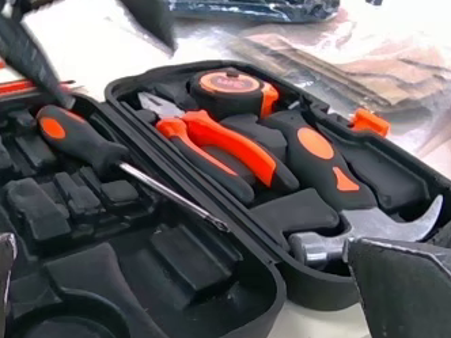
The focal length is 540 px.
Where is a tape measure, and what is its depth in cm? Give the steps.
Location: (226, 92)
Edges: (192, 95), (276, 90)
Span in pixels = sqrt((276 - 192)^2 + (95 - 90)^2) = 84 px
Real span ≈ 6.4 cm
Distance from the camera = focal length * real span / span in pixels = 540 * 6.4 / 84 = 41.1 cm
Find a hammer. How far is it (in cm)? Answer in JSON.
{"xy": [319, 164], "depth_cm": 32.1}
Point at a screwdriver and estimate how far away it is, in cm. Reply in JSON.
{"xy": [68, 133], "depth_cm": 33.3}
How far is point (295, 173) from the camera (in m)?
0.327
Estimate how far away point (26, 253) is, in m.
0.281
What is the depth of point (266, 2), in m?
0.543
